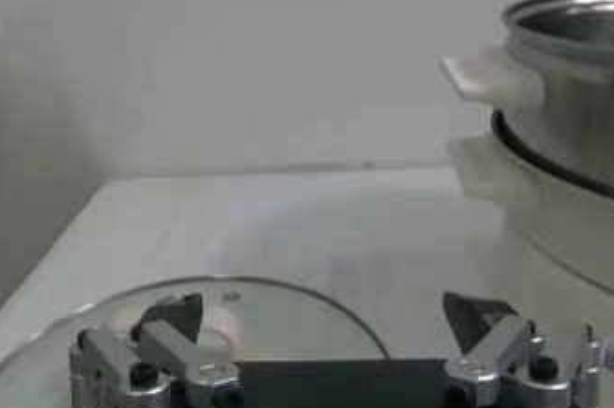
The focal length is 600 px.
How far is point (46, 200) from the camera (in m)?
0.763
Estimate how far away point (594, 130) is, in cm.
28.9
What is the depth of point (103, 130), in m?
0.724
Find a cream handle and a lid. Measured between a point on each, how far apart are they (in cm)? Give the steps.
Cream handle: pixel (493, 81), depth ≈ 33.1 cm
Lid: pixel (270, 322), depth ≈ 45.0 cm
Offset in the image plane ≈ 20.8 cm
Depth offset = 45.0 − 33.1 = 11.9 cm
Straight-line distance = √(offset in the image plane² + depth offset²) = √(20.8² + 11.9²) = 24.0 cm
